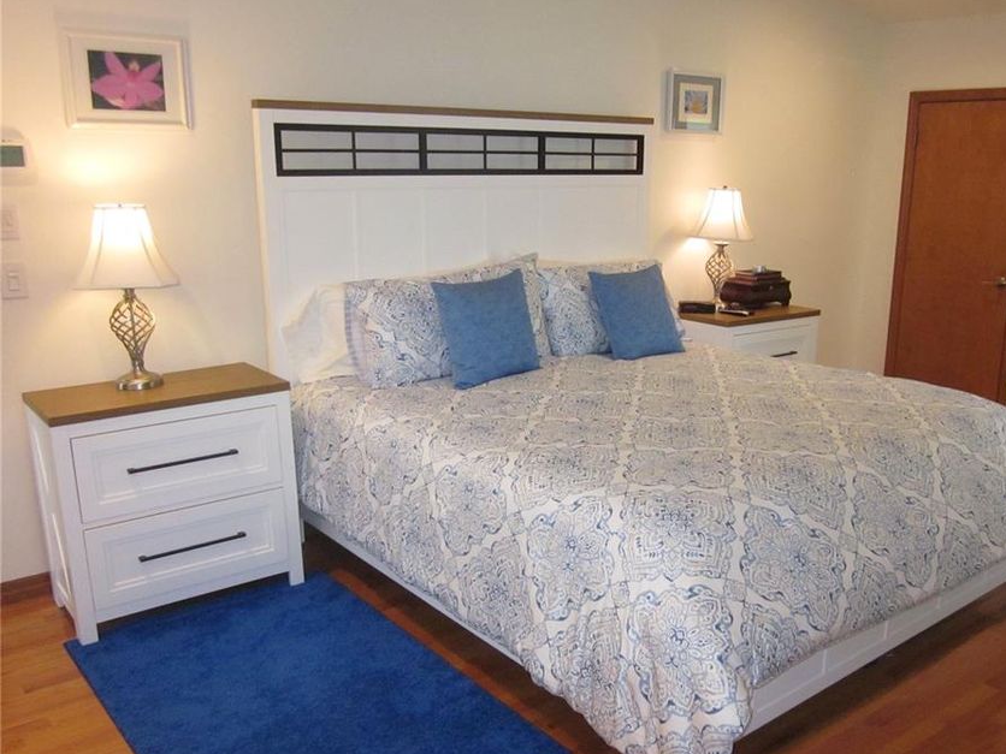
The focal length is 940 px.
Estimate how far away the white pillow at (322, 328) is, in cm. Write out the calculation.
Opposite edges: (316, 289), (328, 379)
Physical size ≈ 33.1 cm
Size in pixels = sqrt((328 - 316)^2 + (379 - 289)^2) = 91 px
Depth = focal length * physical size / size in pixels = 940 * 33.1 / 91 = 341.9 cm
